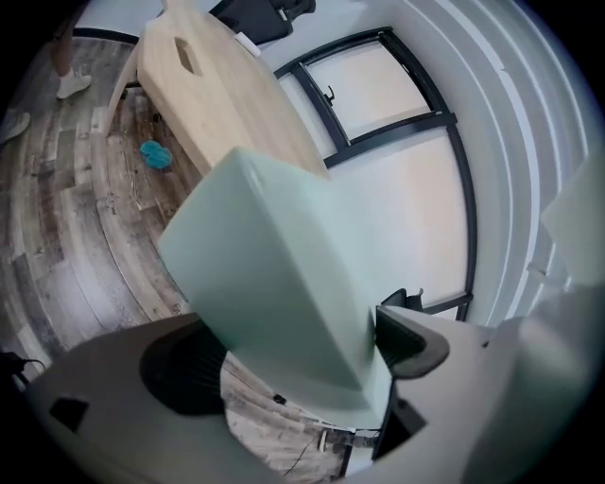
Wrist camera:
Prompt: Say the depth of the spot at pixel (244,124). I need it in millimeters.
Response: 132 millimeters

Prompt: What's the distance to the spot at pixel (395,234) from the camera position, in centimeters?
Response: 99.0 centimeters

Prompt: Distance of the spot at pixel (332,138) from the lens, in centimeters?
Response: 83.6 centimeters

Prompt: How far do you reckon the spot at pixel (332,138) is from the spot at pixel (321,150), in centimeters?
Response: 11.1 centimeters

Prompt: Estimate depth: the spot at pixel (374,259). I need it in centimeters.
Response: 111.2 centimeters

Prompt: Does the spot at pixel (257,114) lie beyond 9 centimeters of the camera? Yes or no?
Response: yes

